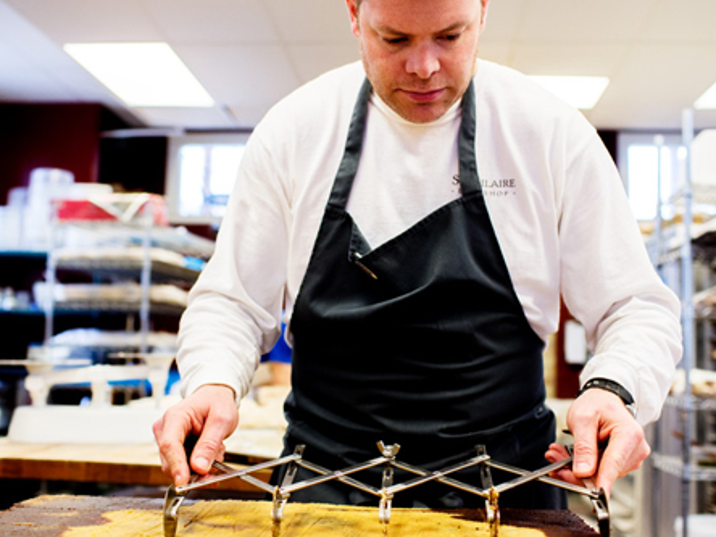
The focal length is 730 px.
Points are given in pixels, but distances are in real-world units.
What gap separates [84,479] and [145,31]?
3177mm

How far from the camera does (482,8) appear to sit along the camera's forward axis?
1243 millimetres

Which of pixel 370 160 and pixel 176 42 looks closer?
pixel 370 160

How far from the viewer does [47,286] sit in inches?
181

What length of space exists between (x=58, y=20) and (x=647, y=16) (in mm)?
3317

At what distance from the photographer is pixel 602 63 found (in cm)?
466

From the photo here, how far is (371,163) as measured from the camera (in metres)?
1.36

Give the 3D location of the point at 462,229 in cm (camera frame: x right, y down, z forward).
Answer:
(18, -7, 127)

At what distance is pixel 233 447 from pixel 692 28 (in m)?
3.62

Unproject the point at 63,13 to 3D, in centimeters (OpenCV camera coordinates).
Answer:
(-167, -144, 415)

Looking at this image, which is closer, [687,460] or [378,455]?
[378,455]

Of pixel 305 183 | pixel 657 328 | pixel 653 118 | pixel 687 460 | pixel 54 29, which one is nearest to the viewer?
pixel 657 328

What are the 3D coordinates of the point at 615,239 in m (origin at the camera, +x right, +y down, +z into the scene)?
(0.44, -0.05, 1.24)

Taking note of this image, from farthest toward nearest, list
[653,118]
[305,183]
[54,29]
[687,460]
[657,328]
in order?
[653,118]
[54,29]
[687,460]
[305,183]
[657,328]

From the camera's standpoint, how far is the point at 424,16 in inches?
44.8

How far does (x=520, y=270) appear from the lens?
50.1 inches

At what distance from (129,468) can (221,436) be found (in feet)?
3.09

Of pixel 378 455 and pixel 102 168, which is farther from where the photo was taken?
pixel 102 168

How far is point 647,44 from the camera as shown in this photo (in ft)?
14.3

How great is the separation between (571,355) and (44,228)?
391cm

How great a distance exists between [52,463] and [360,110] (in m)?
1.23

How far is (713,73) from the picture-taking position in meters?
4.78

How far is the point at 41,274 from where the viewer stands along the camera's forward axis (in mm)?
5759
